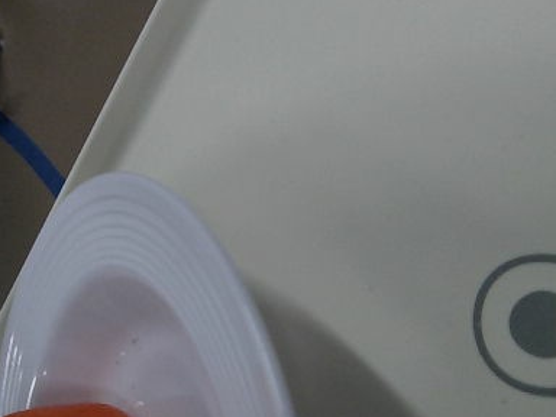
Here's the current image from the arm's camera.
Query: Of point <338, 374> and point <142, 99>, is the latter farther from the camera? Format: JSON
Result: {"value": true}
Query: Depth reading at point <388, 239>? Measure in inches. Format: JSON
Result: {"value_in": 8.0}
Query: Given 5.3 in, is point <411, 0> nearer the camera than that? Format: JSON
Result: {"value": false}
